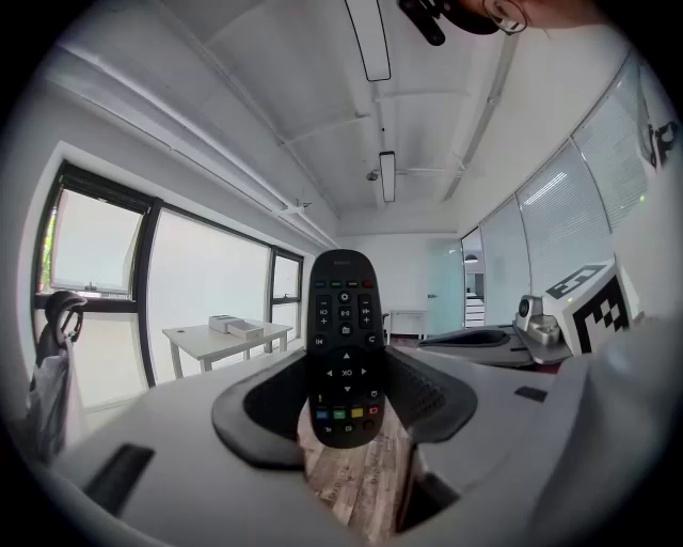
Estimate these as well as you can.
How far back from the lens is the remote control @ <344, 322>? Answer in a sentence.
The z-distance from the camera to the remote control @ <344, 322> is 0.1 m.
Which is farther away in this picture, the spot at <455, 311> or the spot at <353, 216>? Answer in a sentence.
Looking at the spot at <455, 311> and the spot at <353, 216>, the one further back is the spot at <353, 216>.
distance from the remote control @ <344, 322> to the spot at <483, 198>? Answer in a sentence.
A string stretched from the remote control @ <344, 322> to the spot at <483, 198> would measure 3.4 m.
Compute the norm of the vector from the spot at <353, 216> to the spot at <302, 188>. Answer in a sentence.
The vector from the spot at <353, 216> to the spot at <302, 188> has a length of 1.9 m.
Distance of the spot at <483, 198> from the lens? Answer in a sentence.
Seen from the camera, the spot at <483, 198> lies at a depth of 2.1 m.
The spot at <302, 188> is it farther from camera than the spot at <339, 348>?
yes
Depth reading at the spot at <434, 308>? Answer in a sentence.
The z-distance from the camera to the spot at <434, 308> is 3.2 m.
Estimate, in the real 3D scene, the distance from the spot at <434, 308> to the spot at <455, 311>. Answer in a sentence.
A string stretched from the spot at <434, 308> to the spot at <455, 311> would measure 0.5 m.
